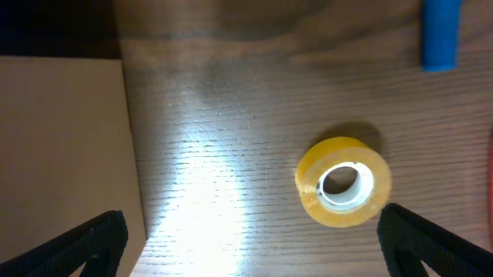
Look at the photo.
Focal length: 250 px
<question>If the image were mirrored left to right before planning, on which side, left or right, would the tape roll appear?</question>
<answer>left</answer>
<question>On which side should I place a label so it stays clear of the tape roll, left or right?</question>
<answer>left</answer>
